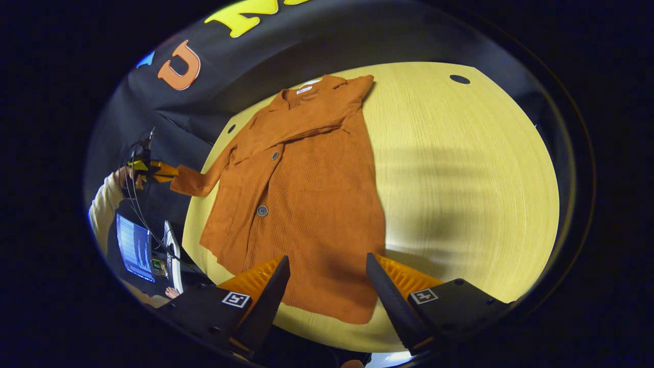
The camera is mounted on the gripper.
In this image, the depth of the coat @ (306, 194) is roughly 9.9 inches.
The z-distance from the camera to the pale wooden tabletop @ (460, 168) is 6.5 inches.
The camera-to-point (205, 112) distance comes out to 23.3 inches.
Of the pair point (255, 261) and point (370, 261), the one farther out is point (255, 261).
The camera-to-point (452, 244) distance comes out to 5.4 inches.
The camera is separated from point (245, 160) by 15.4 inches.
